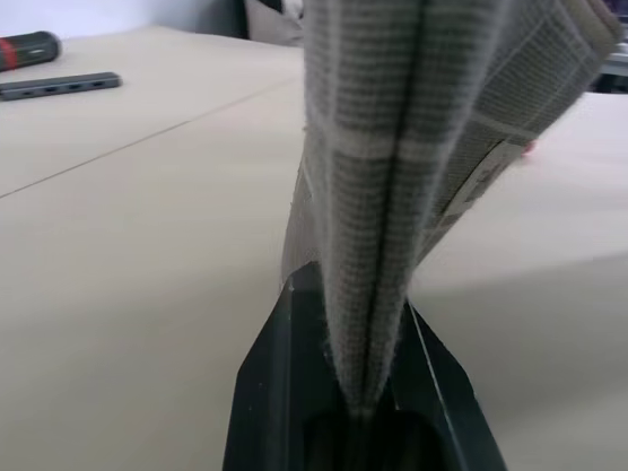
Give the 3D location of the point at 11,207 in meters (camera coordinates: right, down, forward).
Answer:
(-0.166, -0.016, 0.238)

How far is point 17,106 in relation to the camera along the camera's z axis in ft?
1.26

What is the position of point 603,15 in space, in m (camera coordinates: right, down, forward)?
(0.048, -0.036, 0.075)

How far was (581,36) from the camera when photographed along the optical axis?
0.07m

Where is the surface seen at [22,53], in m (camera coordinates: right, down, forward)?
(-0.329, -0.206, 0.494)

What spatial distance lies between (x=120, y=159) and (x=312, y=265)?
0.26m

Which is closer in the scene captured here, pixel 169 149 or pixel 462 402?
pixel 462 402

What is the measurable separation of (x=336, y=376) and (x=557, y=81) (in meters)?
0.06

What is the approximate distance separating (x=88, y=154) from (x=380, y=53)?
0.31 metres

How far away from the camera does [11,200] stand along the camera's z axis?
0.800 feet

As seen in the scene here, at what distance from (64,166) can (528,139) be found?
0.28 meters

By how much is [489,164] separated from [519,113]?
1.2 cm

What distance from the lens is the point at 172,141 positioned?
33.3cm

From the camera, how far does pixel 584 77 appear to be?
0.08m

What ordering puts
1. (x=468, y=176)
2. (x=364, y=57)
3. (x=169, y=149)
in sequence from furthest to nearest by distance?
(x=169, y=149) → (x=468, y=176) → (x=364, y=57)

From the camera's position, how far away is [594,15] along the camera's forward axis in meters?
0.07

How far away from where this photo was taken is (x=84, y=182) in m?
0.27

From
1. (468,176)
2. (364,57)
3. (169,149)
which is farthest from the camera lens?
(169,149)

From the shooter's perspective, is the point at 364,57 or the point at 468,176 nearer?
the point at 364,57

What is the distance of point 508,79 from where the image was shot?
73 millimetres

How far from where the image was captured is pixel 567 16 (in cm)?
7.0
